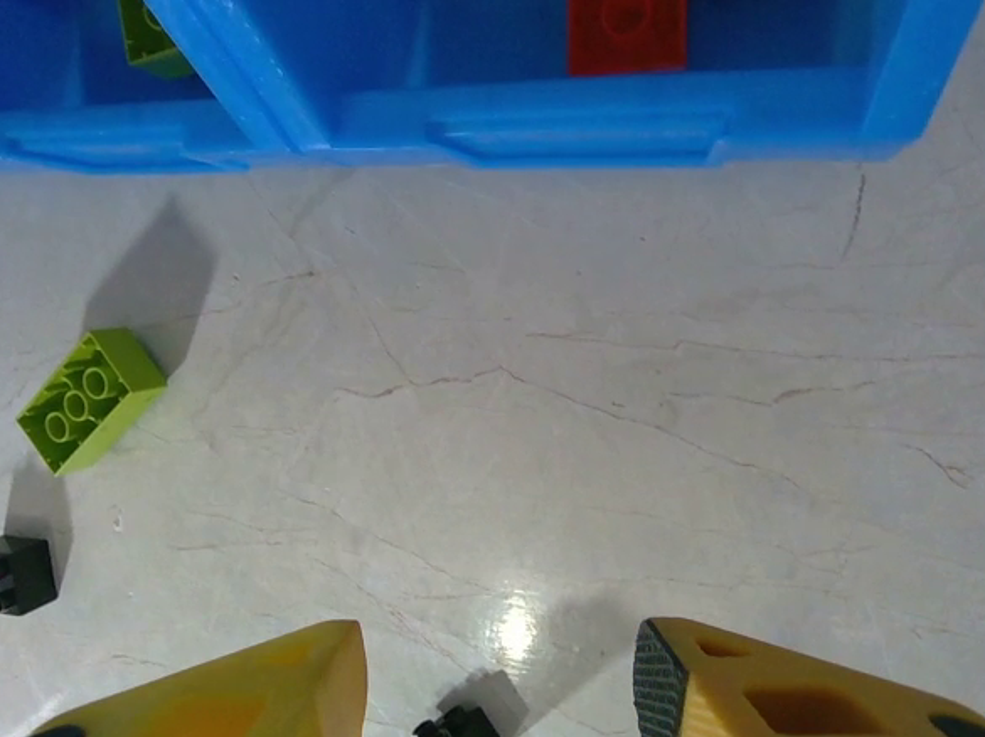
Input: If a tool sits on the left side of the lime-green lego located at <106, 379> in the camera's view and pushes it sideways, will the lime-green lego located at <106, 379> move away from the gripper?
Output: no
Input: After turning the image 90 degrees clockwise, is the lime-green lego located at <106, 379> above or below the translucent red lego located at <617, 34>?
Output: above
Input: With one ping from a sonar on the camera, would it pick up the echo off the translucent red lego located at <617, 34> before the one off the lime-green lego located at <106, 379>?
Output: yes
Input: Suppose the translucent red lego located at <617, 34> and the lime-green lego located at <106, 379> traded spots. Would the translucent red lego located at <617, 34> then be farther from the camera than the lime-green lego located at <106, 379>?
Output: yes
